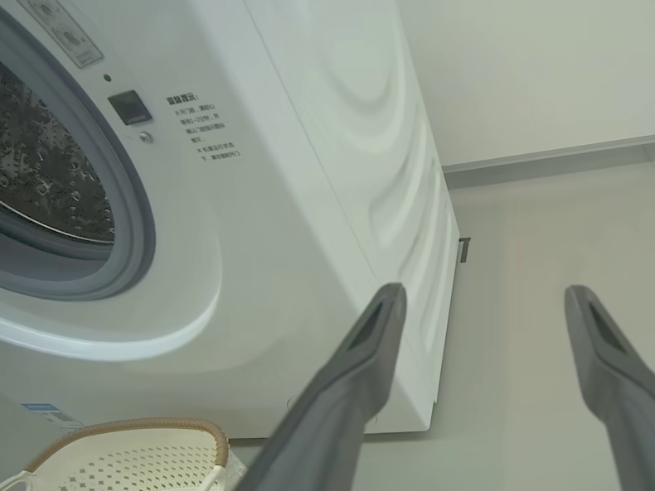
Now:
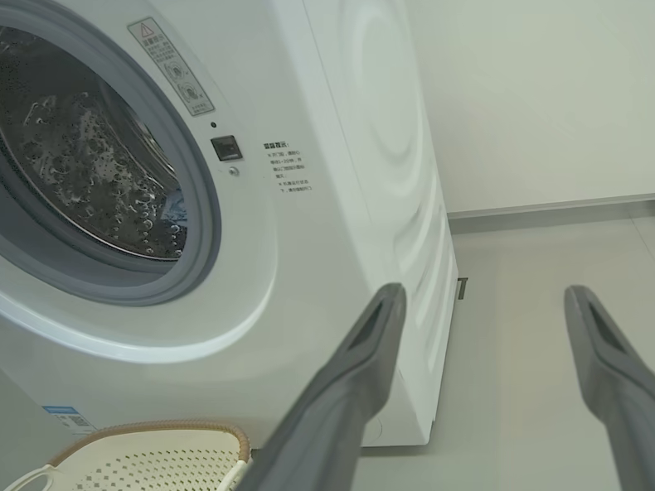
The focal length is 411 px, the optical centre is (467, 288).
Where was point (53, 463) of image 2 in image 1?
[29, 468]
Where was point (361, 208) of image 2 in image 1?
[314, 173]
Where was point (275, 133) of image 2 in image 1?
[180, 84]
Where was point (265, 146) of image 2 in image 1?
[170, 102]
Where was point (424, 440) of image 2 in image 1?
[425, 426]
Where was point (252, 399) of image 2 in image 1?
[230, 392]
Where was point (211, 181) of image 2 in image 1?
[124, 152]
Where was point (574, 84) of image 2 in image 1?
[583, 5]
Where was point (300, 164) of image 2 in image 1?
[218, 122]
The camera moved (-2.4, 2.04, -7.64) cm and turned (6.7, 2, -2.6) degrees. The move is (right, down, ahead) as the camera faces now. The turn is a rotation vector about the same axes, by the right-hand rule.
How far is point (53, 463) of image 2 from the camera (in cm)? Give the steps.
Match in image 1: (29, 468)
Lens distortion: too large to triangulate
Depth by eye ~ 49.0 cm
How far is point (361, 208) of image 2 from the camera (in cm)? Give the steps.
Match in image 1: (314, 173)
Lens distortion: small
Corrected for the turn = (314, 173) rotated by (-6.7, -2, 2.6) degrees = (306, 215)
Parallax in x = 306 - 361 = -55 px
Pixels from centre = 306 - 467 = -161 px
Depth = (focal length * move right - pixels from centre * move ahead) / parallax = (411 * (-2.4) - (-161) * (-7.64)) / (-55) = (-986.4 - 1230.04) / (-55) = -2216.44 / (-55) = 40.3 cm
